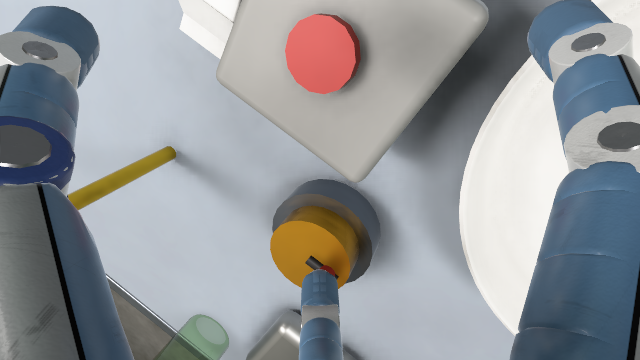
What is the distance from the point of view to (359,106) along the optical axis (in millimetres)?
226

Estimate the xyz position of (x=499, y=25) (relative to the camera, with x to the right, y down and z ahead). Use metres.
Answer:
(0.119, -0.102, 0.244)

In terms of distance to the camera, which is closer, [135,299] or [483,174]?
[483,174]

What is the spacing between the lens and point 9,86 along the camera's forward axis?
0.246 ft

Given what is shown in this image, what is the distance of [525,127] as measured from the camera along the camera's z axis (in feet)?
0.780

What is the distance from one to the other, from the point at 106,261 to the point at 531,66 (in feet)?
2.002

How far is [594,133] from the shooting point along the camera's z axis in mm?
69

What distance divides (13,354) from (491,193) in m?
0.252

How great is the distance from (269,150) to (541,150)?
8.97 inches

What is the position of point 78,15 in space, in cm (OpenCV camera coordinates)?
(-6.7, -4.6, 10.2)

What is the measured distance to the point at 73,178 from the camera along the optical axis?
1.665 feet

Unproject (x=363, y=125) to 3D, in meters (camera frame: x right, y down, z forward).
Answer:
(0.027, -0.034, 0.230)

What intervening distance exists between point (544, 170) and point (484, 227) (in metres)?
0.060

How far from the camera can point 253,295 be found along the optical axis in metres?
0.467

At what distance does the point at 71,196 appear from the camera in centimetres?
31.1

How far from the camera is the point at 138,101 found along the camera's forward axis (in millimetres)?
398

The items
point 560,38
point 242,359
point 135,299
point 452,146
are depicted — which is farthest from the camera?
point 135,299

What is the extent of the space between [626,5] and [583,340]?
0.662ft

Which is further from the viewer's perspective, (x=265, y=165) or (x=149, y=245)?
(x=149, y=245)

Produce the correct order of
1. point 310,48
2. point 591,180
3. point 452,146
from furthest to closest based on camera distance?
point 452,146, point 310,48, point 591,180

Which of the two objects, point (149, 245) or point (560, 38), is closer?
point (560, 38)

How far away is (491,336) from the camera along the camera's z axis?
35.4 centimetres

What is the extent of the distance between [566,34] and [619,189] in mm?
53
